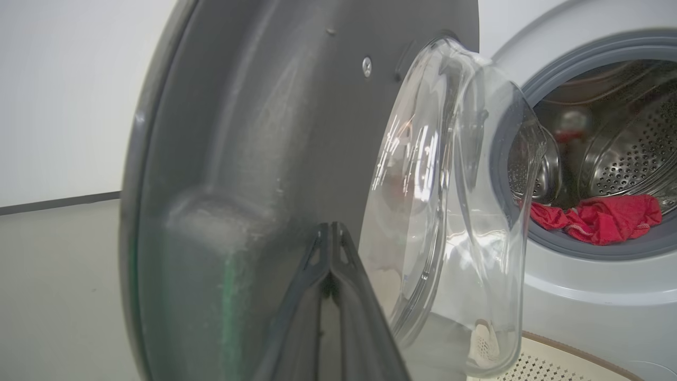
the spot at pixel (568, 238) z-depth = 43 centimeters
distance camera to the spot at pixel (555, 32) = 33 centimeters
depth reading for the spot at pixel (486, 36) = 36 centimeters
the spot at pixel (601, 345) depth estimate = 44 centimeters
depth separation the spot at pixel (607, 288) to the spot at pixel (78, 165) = 34 centimeters
